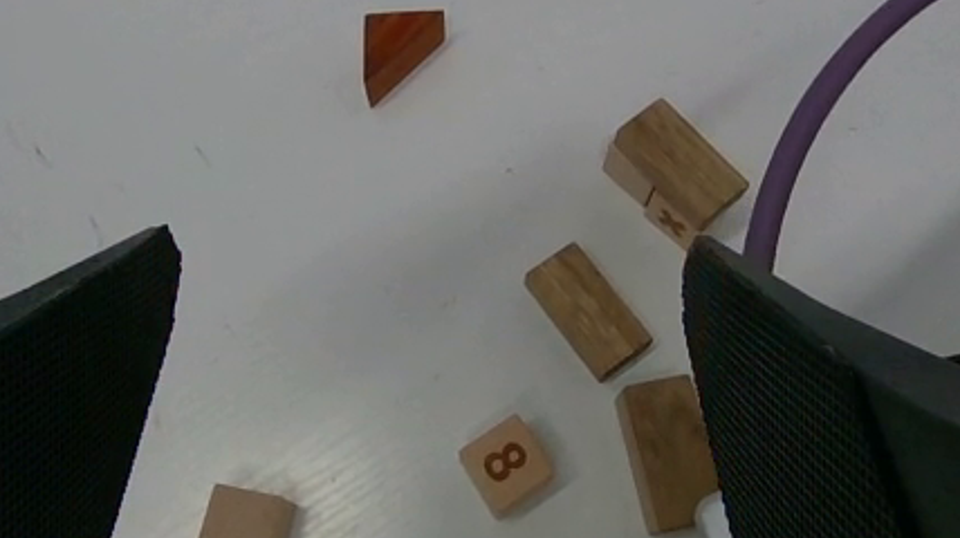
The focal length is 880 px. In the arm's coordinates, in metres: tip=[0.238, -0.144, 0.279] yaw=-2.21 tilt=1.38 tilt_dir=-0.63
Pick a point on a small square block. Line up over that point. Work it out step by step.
Small square block: at (510, 467)
Spot straight below the gripper: (461, 477)
Offset right in the image ≈ 0.021 m
Offset up in the image ≈ 0.000 m
Image right, in the arm's axes = (cos(yaw), sin(yaw)) = (cos(-2.21), sin(-2.21)) = (-0.597, -0.803)
Image up, in the arm's axes = (-sin(yaw), cos(yaw)) = (0.803, -0.597)
Move = offset right × image right + offset up × image up = 0.021 × (-0.597, -0.803) + 0.000 × (0.803, -0.597) = (-0.013, -0.017) m
New position = tip + move = (0.238, -0.144) + (-0.013, -0.017) = (0.225, -0.161) m
Distance to move = √((-0.013)² + (-0.017)²) = 0.021 m
Lined up to begin with (within 0.02 m)? 0.021 ≥ 0.02, so no
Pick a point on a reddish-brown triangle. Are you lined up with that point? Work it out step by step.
Reddish-brown triangle: at (400, 41)
Spot straight below the gripper: (461, 477)
Offset right in the image ≈ -0.034 m
Offset up in the image ≈ 0.212 m
Image right, in the arm's axes = (cos(yaw), sin(yaw)) = (cos(-2.21), sin(-2.21)) = (-0.597, -0.803)
Image up, in the arm's axes = (-sin(yaw), cos(yaw)) = (0.803, -0.597)
Move = offset right × image right + offset up × image up = -0.034 × (-0.597, -0.803) + 0.212 × (0.803, -0.597) = (0.191, -0.099) m
New position = tip + move = (0.238, -0.144) + (0.191, -0.099) = (0.429, -0.243) m
Distance to move = √(0.191² + (-0.099)²) = 0.215 m
Lined up (within 0.02 m)? 0.215 ≥ 0.02, so no
